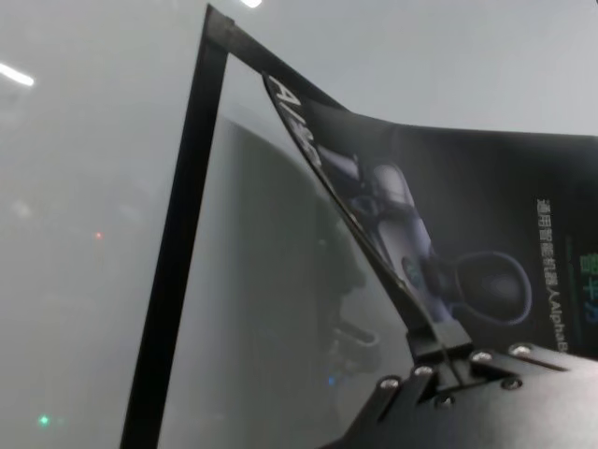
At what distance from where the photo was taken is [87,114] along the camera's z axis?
0.210 meters

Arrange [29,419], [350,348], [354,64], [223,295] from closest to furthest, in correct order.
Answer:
[29,419] < [223,295] < [350,348] < [354,64]

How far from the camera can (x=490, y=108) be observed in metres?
0.478

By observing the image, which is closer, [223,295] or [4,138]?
[4,138]

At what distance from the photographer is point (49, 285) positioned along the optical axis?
0.635ft

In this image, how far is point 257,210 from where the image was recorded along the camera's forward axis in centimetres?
26.9

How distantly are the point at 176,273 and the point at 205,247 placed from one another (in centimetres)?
1.9

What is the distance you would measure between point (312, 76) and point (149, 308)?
16.0cm

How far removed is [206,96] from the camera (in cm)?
25.2

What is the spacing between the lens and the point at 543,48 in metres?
0.600

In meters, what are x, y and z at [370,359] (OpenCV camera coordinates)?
(0.037, 0.071, 0.323)

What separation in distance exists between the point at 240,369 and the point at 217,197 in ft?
0.253

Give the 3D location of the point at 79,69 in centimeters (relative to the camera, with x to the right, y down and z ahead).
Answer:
(-8.3, -6.1, 20.9)

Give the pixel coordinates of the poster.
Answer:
(486, 187)

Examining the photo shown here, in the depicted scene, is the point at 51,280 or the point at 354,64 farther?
the point at 354,64

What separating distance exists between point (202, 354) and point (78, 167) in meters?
0.090

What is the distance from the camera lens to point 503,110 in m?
0.499

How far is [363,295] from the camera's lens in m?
0.325
